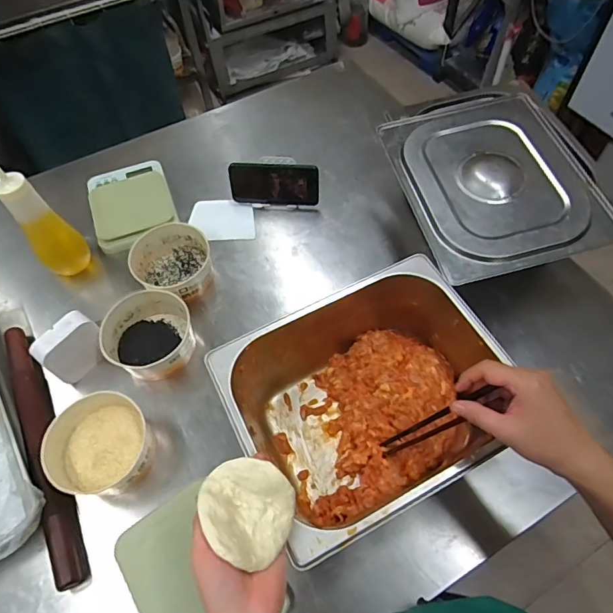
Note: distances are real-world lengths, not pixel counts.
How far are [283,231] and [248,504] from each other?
54.5 cm

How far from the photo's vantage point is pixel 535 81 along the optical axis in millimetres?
2360

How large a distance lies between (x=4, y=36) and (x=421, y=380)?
1697 millimetres

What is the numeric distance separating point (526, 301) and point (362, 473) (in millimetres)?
396

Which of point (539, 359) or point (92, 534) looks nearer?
point (92, 534)

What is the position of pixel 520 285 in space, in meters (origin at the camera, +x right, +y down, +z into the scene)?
(0.360, -0.035, 0.761)

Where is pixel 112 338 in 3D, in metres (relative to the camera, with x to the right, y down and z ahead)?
(-0.303, 0.050, 0.728)

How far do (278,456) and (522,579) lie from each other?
1074mm

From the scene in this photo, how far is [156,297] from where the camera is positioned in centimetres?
73.8

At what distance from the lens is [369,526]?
46.2 cm

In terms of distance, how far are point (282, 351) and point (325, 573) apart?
0.28 m

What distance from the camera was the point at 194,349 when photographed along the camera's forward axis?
0.76 metres

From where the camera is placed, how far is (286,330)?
1.978ft

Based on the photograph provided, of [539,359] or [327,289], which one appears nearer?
[539,359]

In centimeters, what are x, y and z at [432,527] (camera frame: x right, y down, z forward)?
(16.1, 28.0, 58.1)

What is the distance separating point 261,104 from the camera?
1.11 meters

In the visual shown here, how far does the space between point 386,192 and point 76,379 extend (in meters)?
0.65

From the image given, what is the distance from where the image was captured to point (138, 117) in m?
1.78

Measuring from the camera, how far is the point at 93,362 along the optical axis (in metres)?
0.74

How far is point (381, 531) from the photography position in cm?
58.8

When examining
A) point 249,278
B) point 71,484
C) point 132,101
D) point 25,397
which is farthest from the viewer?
point 132,101

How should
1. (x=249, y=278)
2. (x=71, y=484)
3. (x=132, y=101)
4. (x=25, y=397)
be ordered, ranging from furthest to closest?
(x=132, y=101) > (x=249, y=278) > (x=25, y=397) > (x=71, y=484)
